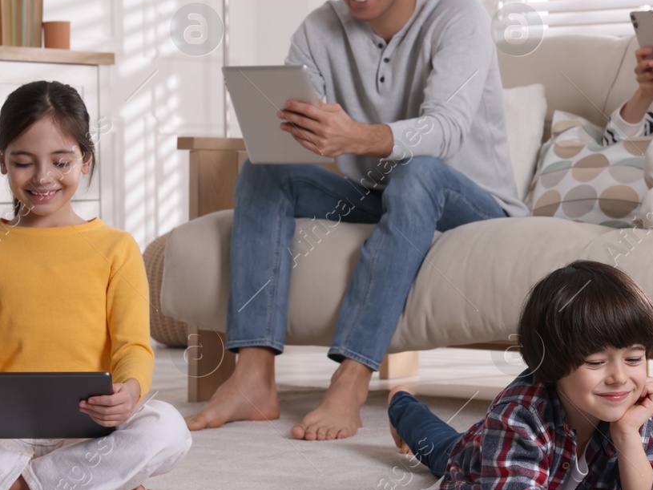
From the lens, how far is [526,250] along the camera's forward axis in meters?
2.23

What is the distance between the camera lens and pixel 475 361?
357cm

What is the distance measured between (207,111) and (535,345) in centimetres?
334

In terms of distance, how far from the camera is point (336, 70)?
2.61m

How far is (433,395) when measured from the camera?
277cm

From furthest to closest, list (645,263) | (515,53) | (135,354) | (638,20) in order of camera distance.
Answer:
(515,53) > (638,20) > (645,263) > (135,354)

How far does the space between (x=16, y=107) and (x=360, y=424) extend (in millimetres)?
850

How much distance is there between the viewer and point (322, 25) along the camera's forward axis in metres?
2.63

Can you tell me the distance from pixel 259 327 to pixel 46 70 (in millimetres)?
1380

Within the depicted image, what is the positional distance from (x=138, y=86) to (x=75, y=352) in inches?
108

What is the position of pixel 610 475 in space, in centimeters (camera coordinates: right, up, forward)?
(31, -25, 147)

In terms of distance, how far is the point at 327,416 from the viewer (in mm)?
2221

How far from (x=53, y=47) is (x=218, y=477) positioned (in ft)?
6.94

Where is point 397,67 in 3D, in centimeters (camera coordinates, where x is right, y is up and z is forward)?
(13, 34, 255)

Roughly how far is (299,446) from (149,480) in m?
0.32

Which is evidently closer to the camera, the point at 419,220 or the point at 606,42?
the point at 419,220

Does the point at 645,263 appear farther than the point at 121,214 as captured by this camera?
No

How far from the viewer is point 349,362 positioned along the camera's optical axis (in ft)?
7.48

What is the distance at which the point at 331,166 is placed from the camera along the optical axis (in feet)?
9.25

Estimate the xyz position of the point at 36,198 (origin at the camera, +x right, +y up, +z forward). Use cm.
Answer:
(-37, 6, 174)

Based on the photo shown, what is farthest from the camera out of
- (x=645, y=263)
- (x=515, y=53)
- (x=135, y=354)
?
(x=515, y=53)

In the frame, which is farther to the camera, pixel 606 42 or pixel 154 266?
pixel 154 266

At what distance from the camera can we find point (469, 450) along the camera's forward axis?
1.62m
